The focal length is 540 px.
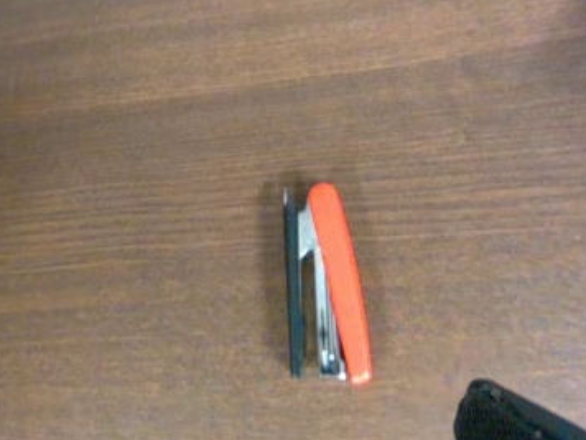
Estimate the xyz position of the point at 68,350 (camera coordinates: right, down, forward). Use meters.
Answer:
(-0.135, 0.079, 0.305)

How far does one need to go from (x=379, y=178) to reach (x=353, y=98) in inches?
2.06

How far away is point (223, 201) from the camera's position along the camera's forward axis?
31.9 cm

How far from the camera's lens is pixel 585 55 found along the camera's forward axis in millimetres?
324

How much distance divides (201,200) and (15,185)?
12.9cm

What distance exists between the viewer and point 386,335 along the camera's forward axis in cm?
29.7

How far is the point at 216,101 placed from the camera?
33.4 centimetres

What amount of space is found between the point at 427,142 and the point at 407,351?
11.7cm

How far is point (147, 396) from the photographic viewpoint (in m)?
0.296

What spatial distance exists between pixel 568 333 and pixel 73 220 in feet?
0.926

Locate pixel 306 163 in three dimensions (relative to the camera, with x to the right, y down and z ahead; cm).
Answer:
(0.7, -3.3, 32.1)

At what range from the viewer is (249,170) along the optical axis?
0.322 meters

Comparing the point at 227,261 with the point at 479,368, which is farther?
the point at 227,261

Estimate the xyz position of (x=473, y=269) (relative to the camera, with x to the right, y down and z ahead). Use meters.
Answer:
(0.093, 0.026, 0.302)

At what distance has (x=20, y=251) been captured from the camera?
1.051 feet

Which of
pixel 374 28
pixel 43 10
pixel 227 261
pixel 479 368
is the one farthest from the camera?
pixel 43 10

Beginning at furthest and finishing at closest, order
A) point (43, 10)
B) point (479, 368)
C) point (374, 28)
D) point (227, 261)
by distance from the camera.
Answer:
point (43, 10) → point (374, 28) → point (227, 261) → point (479, 368)

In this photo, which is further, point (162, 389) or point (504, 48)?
point (504, 48)

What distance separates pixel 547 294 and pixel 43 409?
0.935 feet

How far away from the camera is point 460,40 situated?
0.332m

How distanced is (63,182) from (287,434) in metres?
0.205

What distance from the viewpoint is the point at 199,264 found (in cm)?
31.1

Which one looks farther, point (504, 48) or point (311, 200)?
point (504, 48)
